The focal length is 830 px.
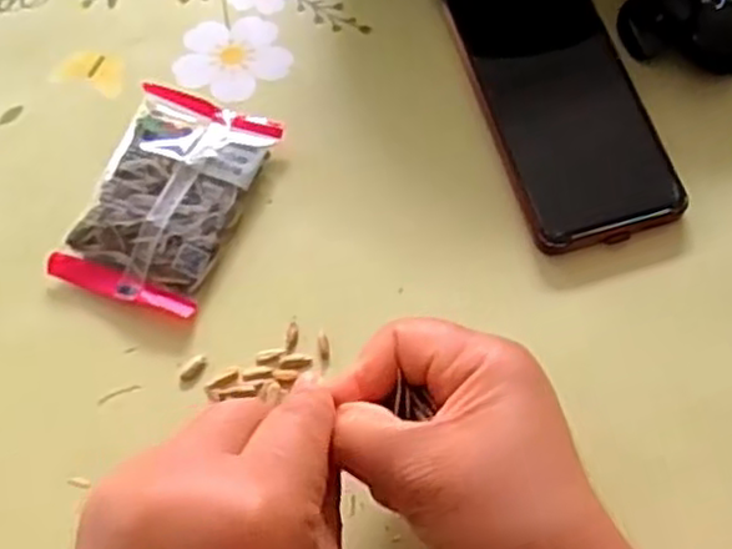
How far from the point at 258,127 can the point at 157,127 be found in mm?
46

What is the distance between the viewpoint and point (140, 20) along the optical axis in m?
0.458

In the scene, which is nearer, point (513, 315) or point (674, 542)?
point (674, 542)

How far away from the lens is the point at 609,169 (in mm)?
381

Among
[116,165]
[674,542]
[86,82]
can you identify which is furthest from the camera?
[86,82]

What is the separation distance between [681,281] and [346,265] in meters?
0.156

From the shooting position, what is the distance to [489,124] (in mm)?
403

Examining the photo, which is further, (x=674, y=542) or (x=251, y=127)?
(x=251, y=127)

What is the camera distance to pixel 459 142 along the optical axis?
1.317 ft

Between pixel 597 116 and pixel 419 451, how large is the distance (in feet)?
0.696

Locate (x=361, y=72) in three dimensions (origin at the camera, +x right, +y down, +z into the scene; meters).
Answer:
(-0.002, -0.103, 0.431)

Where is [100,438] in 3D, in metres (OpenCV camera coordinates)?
(-0.108, 0.068, 0.361)

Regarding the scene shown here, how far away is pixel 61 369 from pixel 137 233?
0.065 metres

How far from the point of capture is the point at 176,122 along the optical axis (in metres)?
0.409

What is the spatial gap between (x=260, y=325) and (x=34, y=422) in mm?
97

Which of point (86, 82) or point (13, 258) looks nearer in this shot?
point (13, 258)

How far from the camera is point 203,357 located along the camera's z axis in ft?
1.208

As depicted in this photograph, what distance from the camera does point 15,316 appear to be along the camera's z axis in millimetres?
381

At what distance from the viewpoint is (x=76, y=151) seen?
1.379 ft

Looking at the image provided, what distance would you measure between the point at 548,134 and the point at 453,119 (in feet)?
0.155

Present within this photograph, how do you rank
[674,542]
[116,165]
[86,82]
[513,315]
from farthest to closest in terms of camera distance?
[86,82] → [116,165] → [513,315] → [674,542]

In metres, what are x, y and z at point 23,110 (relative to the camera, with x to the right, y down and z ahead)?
(-0.164, -0.080, 0.433)

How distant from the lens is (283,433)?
253 millimetres
